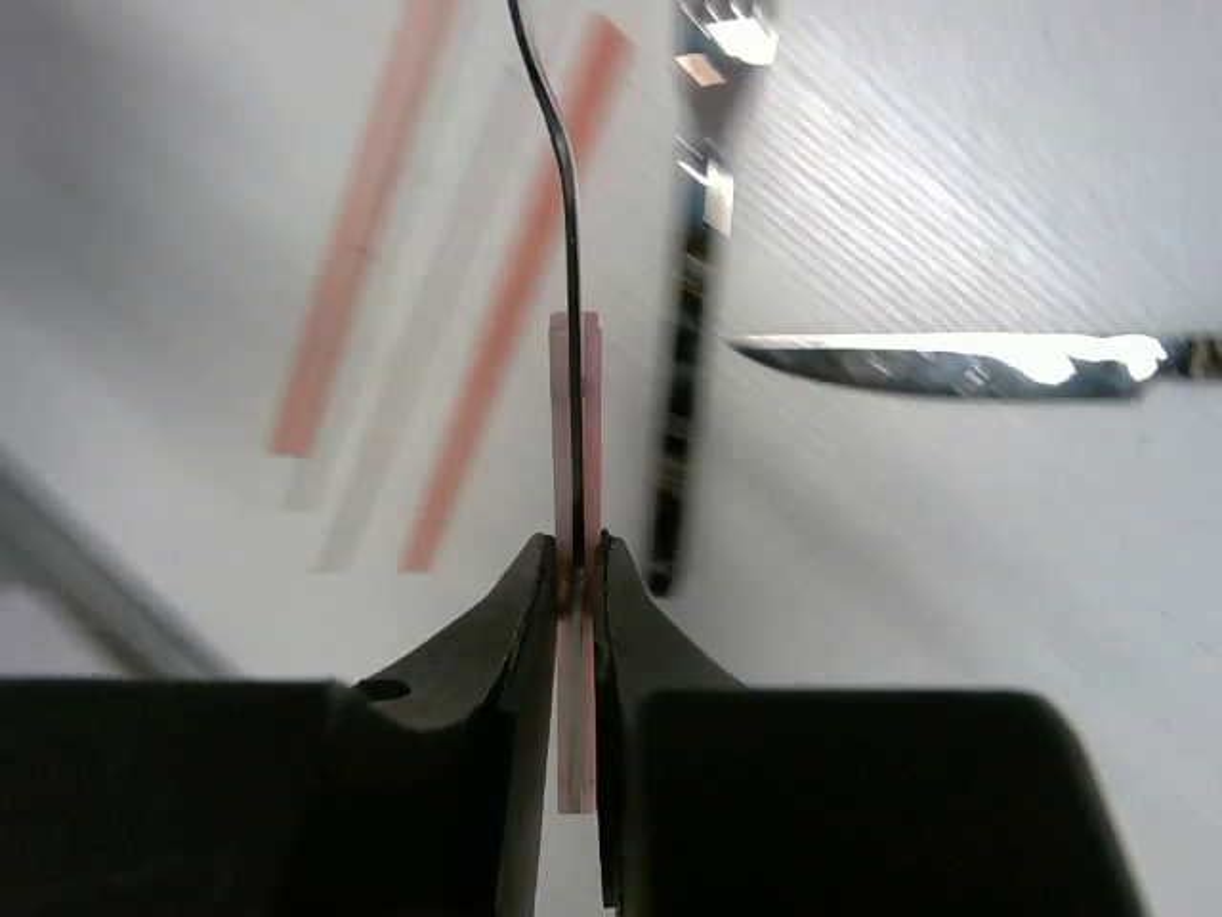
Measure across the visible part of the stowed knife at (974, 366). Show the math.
Physical size ≈ 1.9 cm
Opposite edges: (974, 333), (974, 398)
Size in the image = 398 − 333 = 65 px
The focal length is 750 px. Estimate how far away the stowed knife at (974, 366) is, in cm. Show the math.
Depth = focal length × physical size / size in the image = 750 × 1.9 / 65 = 21.9 cm
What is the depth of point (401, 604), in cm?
28.9
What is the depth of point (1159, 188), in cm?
20.4
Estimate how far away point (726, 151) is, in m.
0.232
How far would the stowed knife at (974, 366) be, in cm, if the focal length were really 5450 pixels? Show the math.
Depth = focal length × physical size / size in the image = 5450 × 1.9 / 65 = 159.3 cm
